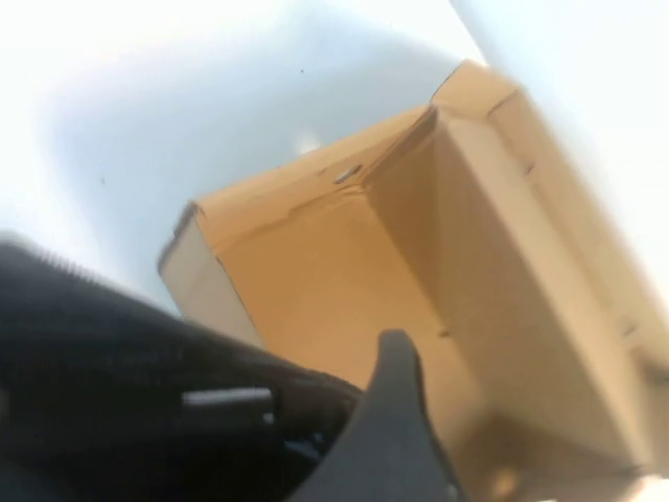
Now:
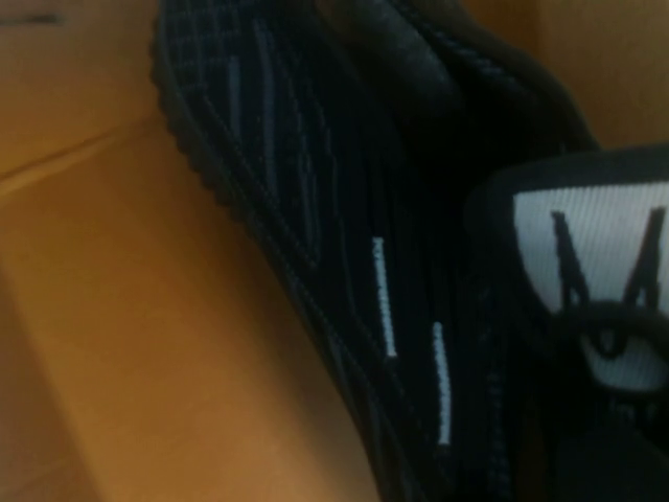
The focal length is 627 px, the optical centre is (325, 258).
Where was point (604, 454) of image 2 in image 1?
on the gripper
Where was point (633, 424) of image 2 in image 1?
on the gripper
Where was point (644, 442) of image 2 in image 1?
on the gripper
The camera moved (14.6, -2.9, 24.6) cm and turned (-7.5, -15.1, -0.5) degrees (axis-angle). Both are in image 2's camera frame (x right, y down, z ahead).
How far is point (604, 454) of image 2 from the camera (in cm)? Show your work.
Same point in image 1: it moves with the camera, so can't triangulate
Depth ≈ 7.5 cm
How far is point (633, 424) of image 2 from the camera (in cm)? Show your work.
Same point in image 1: it moves with the camera, so can't triangulate
Depth ≈ 8.4 cm
